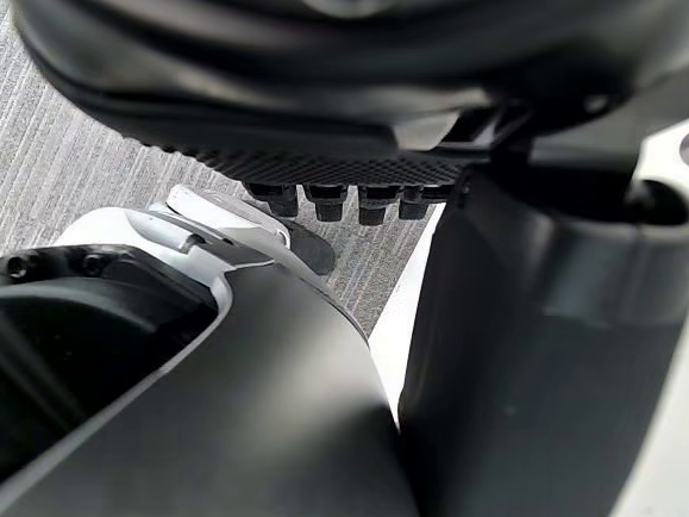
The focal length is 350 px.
Input: Camera distance of the point at (x=327, y=175) (m)? Format: JSON
Output: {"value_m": 0.085}
Input: Between the point at (x=306, y=18) and the point at (x=144, y=2), how far is it (m)? Format: JSON
Output: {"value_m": 0.020}
Input: does the point at (x=144, y=2) sit further than 0.11 meters away from the lens
Format: JSON
Output: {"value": false}
